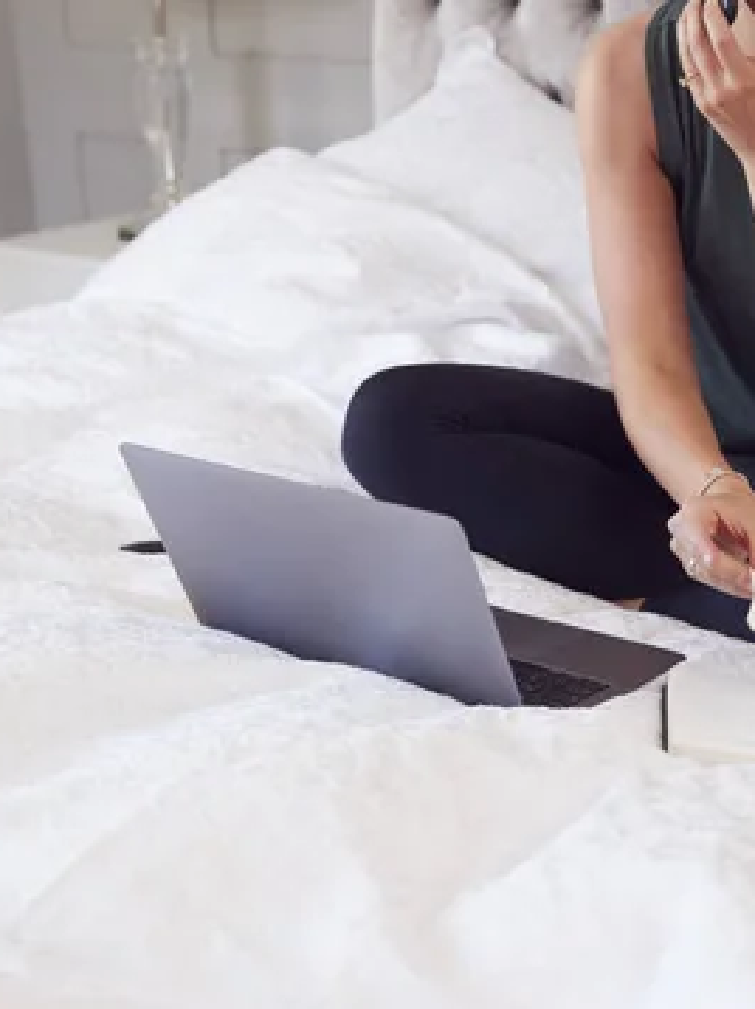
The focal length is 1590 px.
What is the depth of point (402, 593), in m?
0.936
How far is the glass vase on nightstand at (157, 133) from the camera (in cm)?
238.3
